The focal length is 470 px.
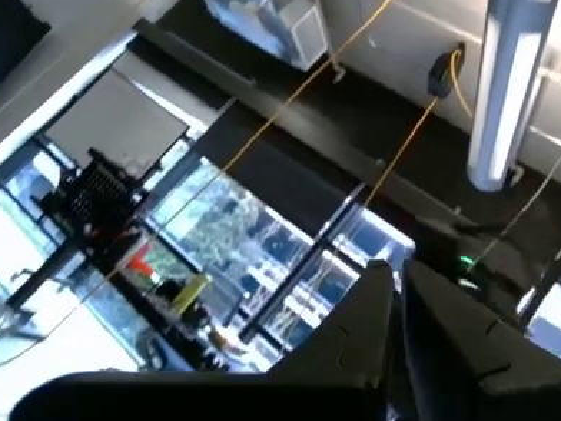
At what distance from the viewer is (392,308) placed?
0.08 metres

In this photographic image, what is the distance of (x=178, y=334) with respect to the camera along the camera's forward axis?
2.26m

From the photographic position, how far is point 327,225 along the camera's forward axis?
3744 mm

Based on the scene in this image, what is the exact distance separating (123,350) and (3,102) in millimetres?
2416

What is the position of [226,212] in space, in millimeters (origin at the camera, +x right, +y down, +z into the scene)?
(-436, 16, 4043)

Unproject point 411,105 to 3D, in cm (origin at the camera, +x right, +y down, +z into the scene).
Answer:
(112.8, -90.6, 385.1)

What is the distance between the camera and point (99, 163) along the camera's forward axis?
270.2 cm

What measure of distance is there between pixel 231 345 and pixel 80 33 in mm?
3290

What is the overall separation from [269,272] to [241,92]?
1.69 m

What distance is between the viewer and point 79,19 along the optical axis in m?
4.36

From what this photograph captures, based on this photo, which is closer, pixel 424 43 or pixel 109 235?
pixel 109 235

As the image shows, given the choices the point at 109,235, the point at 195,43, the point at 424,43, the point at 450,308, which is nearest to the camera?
the point at 450,308

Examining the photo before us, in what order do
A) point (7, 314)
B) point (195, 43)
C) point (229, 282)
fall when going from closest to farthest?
point (7, 314) < point (229, 282) < point (195, 43)

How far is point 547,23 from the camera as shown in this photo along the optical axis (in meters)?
1.42

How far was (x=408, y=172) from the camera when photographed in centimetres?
366.3

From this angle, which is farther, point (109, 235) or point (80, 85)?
point (80, 85)

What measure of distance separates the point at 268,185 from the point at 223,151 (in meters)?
0.55

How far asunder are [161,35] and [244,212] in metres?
2.09

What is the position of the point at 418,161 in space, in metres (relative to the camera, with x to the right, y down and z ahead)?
(1.133, -0.404, 3.671)

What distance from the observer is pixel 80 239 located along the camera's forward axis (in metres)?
2.65

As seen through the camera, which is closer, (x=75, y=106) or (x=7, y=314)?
(x=7, y=314)

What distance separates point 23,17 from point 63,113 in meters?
0.82

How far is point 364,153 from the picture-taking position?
382.6cm
